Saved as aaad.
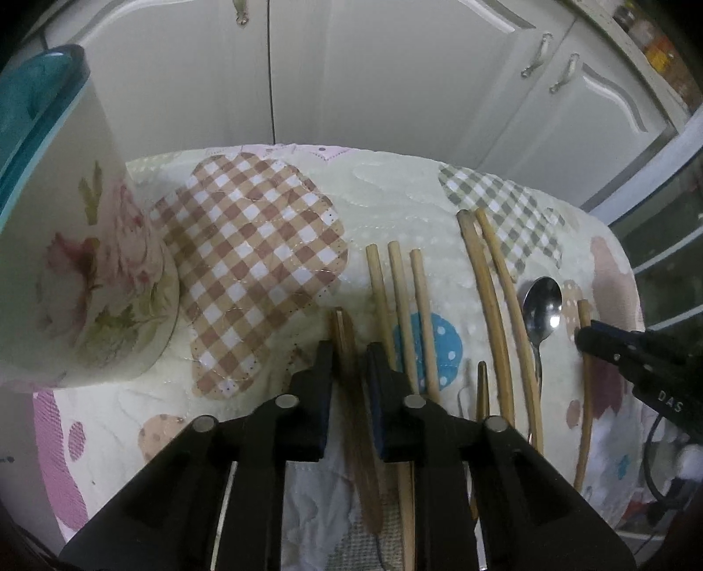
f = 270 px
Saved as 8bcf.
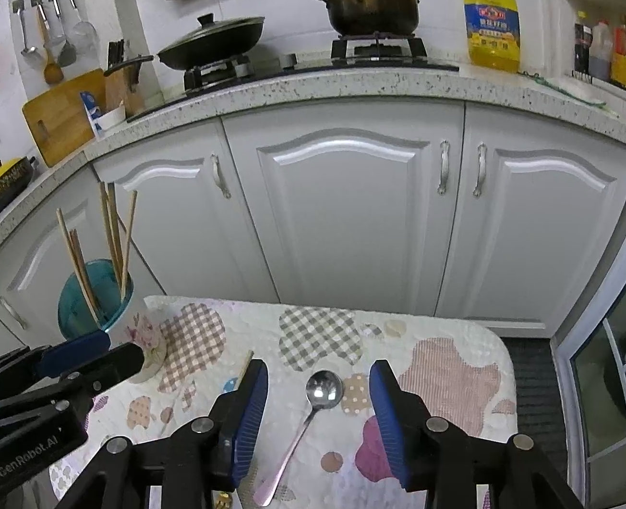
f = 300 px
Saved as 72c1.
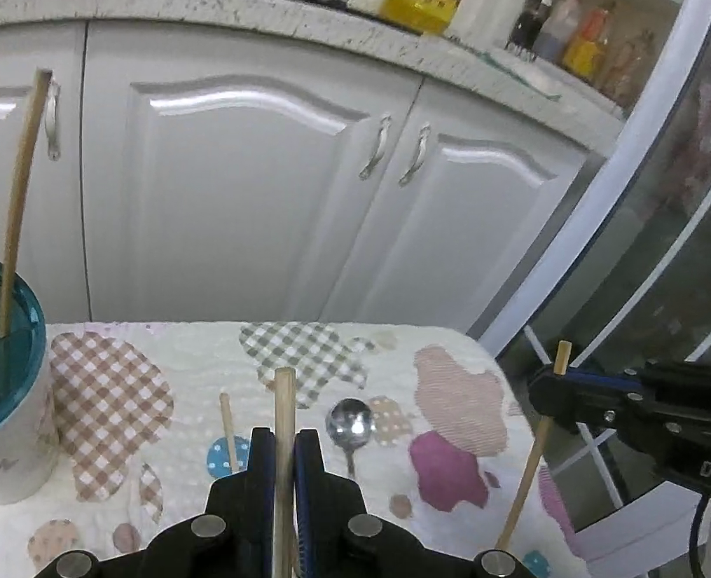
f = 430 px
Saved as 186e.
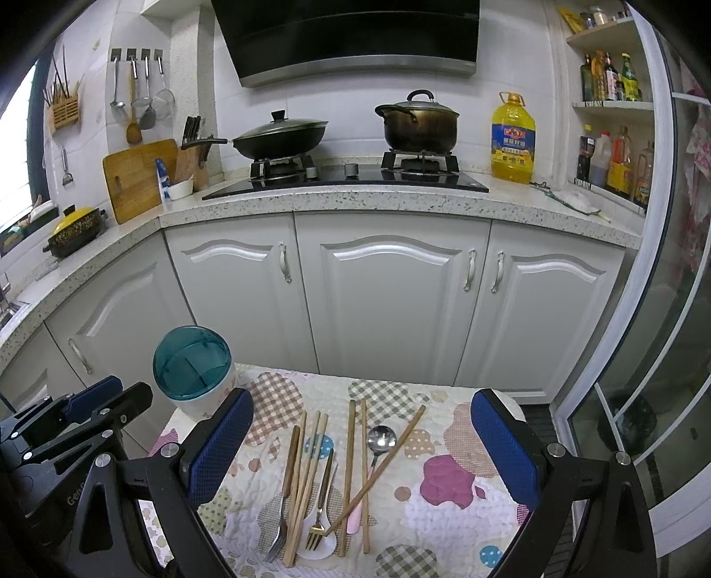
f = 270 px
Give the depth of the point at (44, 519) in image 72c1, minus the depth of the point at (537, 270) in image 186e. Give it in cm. -36.8
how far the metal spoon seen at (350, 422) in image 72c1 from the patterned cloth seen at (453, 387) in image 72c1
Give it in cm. 14.2
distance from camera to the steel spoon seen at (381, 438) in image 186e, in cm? 34.3
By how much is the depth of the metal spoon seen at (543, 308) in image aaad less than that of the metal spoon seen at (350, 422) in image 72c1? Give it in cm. 19.5
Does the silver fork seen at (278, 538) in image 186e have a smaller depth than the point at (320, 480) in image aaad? No.
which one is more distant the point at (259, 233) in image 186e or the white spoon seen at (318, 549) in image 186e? point at (259, 233) in image 186e
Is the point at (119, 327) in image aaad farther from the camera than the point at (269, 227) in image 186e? No.
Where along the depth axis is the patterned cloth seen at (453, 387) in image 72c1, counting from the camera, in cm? 42.5
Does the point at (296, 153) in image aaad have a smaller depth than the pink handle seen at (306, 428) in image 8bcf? Yes.
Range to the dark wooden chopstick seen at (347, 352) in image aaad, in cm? 12.5
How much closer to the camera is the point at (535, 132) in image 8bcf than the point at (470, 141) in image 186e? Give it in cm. 46.4
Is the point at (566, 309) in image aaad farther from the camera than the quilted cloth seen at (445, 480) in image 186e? No.
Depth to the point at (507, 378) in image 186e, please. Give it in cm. 79.6
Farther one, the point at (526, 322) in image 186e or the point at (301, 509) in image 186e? point at (526, 322) in image 186e
